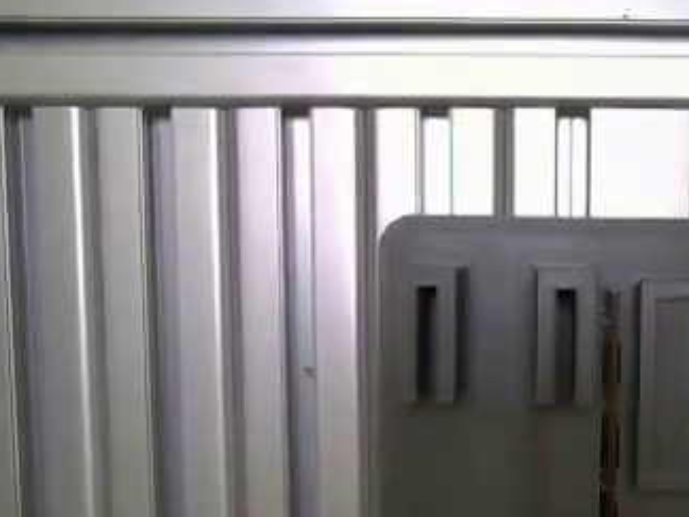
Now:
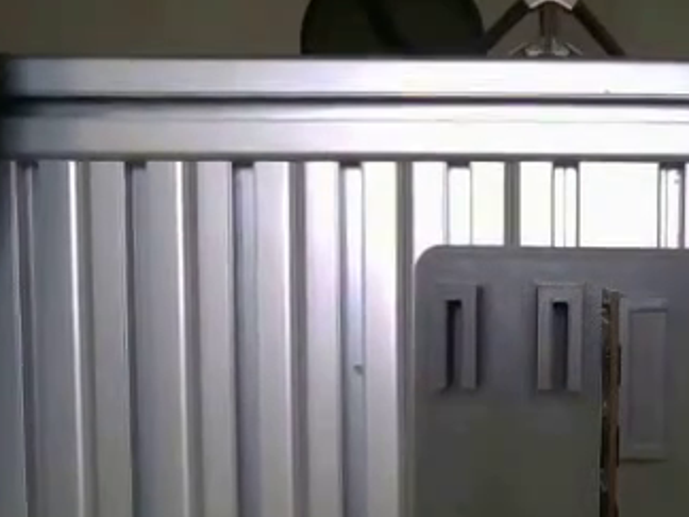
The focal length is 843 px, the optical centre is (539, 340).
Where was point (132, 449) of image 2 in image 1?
[23, 475]
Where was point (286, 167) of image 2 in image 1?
[212, 115]
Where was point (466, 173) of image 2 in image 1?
[445, 123]
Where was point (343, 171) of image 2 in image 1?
[286, 120]
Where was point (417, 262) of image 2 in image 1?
[382, 237]
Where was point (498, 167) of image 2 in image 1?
[486, 115]
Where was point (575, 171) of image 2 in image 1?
[585, 121]
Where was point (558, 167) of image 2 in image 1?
[563, 115]
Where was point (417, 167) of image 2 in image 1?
[382, 115]
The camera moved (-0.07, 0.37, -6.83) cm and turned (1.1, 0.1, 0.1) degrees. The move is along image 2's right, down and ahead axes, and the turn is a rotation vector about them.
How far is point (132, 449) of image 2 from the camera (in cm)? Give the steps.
Match in image 1: (23, 475)
Lens distortion: too large to triangulate
Depth ≈ 31.5 cm
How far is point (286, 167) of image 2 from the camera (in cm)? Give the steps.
Match in image 1: (212, 115)
Lens distortion: small
Corrected for the turn = (212, 115) rotated by (-1.1, -0.1, -0.1) degrees = (212, 133)
Shift in x = 212 - 286 = -74 px
Pixels from centre = 212 - 539 = -327 px
Depth = (focal length · move right - pixels from centre · move ahead) / shift = (843 · (-0.07) - (-327) · (-6.83)) / (-74) = (-59.01 - 2233.41) / (-74) = -2292.42 / (-74) = 31.0 cm
